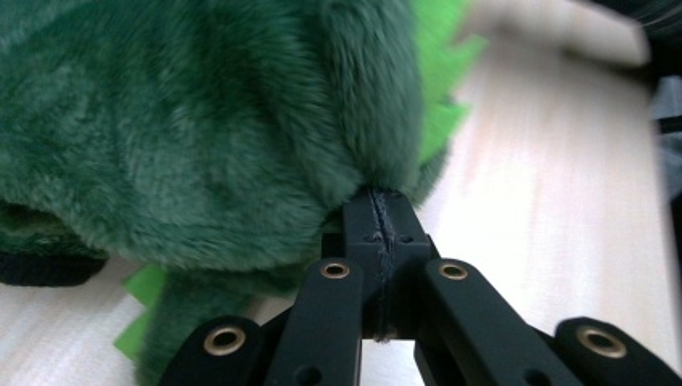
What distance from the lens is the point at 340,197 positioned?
8.9cm

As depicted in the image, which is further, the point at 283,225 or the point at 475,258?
the point at 475,258

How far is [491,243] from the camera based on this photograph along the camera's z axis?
0.500 ft

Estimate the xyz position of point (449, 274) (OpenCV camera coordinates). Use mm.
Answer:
(22, 17, 72)

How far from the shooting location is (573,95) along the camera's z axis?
0.213m

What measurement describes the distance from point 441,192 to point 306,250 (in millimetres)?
92

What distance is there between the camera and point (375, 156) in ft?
0.284

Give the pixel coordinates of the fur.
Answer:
(200,121)

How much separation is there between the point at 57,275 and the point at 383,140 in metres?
0.115

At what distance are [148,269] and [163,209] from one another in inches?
1.44

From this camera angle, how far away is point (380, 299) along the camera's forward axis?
0.251ft

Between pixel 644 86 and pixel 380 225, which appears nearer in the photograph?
pixel 380 225

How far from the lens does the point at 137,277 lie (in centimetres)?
12.0

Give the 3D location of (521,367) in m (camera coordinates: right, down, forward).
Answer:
(0.025, 0.024, 0.048)

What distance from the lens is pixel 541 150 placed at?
0.186 metres

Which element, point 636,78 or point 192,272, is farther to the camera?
point 636,78

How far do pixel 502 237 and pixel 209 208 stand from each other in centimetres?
12.3

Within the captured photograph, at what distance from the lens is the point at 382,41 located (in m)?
0.076
